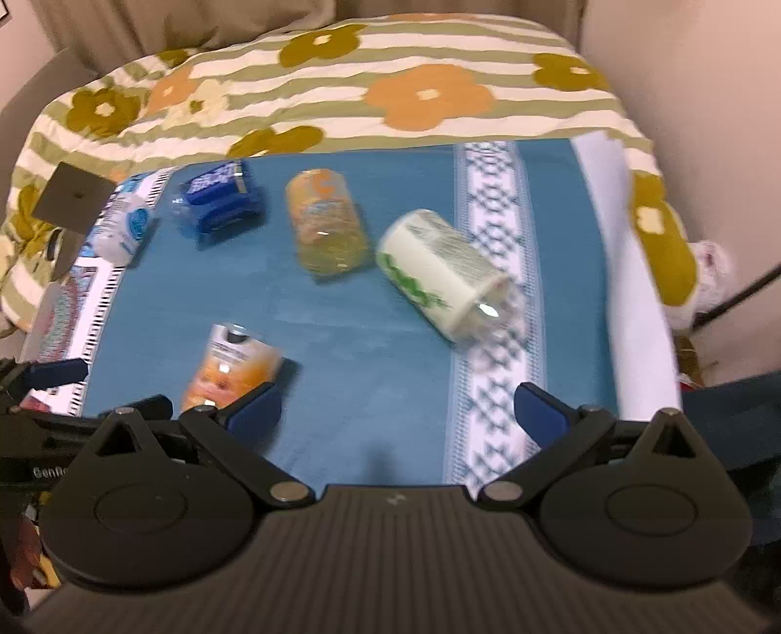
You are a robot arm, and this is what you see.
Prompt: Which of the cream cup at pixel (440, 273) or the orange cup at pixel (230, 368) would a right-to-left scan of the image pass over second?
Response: the orange cup

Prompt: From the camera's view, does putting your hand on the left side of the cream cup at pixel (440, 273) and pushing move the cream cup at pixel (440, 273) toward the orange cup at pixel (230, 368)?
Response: no

